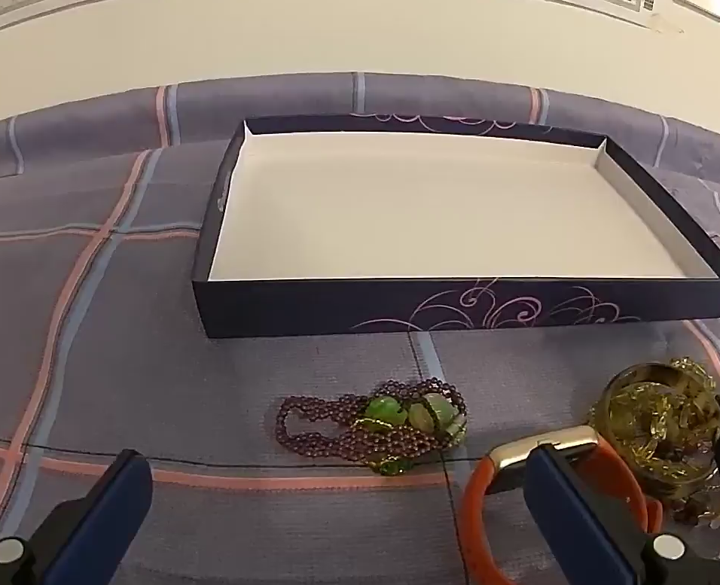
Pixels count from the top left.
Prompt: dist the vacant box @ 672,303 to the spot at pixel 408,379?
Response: That's roughly 15.3 cm.

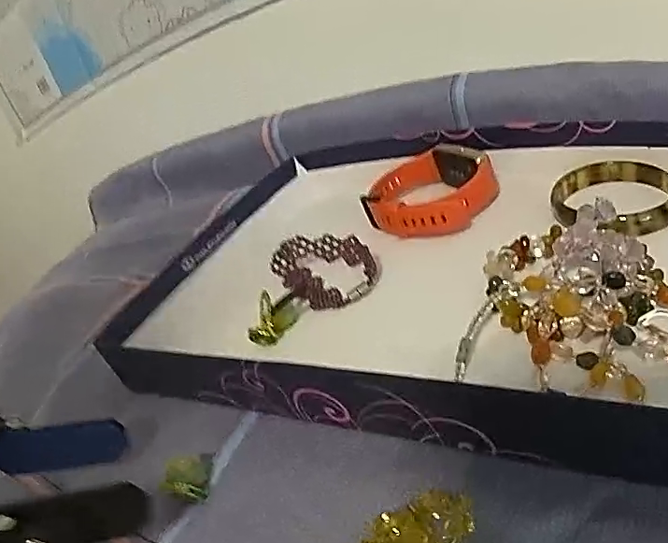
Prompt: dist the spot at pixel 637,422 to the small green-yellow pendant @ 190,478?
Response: That's roughly 15.3 cm.

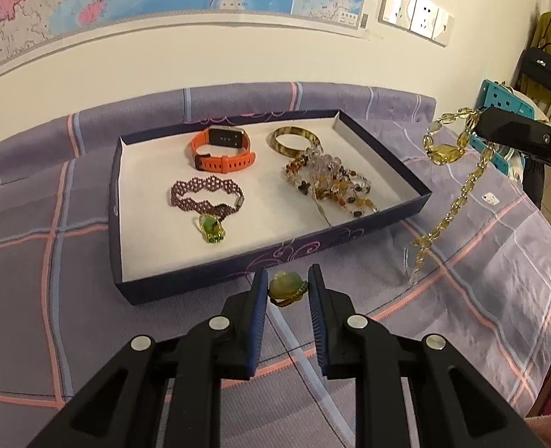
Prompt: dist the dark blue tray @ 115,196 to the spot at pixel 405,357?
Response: That's roughly 22.5 cm.

